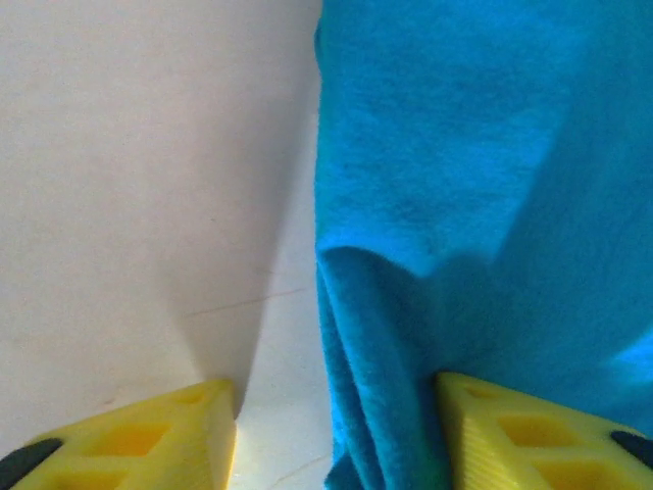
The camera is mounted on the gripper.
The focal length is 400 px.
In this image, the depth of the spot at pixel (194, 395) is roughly 8.0 centimetres.
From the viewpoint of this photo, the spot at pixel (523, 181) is 8.4 centimetres away.
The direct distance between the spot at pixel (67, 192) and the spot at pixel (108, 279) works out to 1.8 centimetres.
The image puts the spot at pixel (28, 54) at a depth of 7.0 centimetres.
